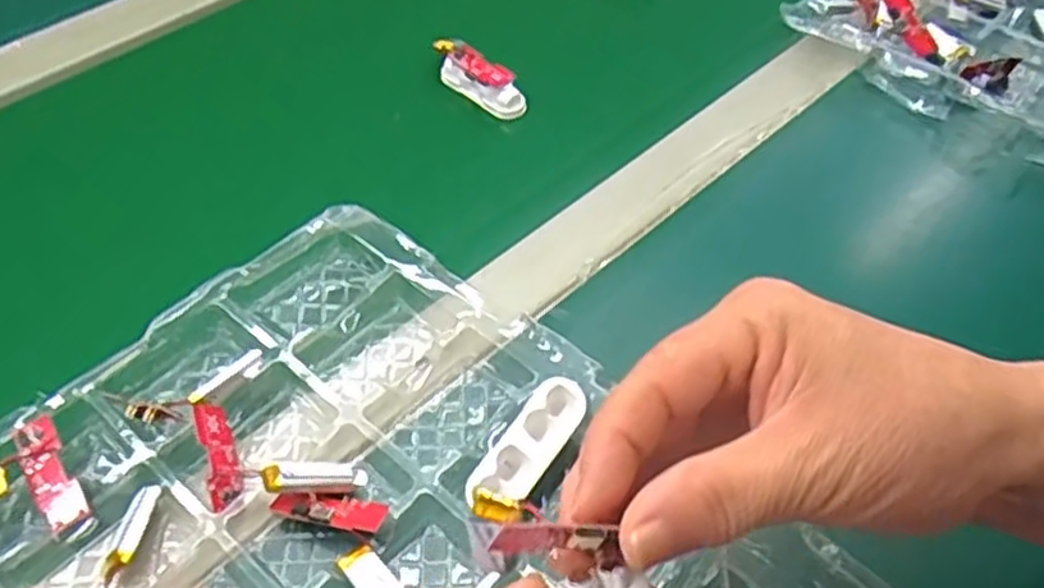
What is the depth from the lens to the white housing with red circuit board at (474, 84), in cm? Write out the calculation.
Edges: (432, 46), (527, 107)
Actual span across the line of sight ~ 6.6 cm
Span in the image = sqrt((527 - 432)**2 + (107 - 46)**2) = 113 px
Focal length ~ 870 px
Distance from the camera = focal length * actual span / span in the image = 870 * 6.6 / 113 = 50.8 cm
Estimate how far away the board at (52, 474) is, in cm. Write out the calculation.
Edges: (27, 420), (73, 526)
Actual span across the line of sight ~ 4.4 cm
Span in the image = sqrt((73 - 27)**2 + (526 - 420)**2) = 116 px
Distance from the camera = focal length * actual span / span in the image = 870 * 4.4 / 116 = 33.0 cm
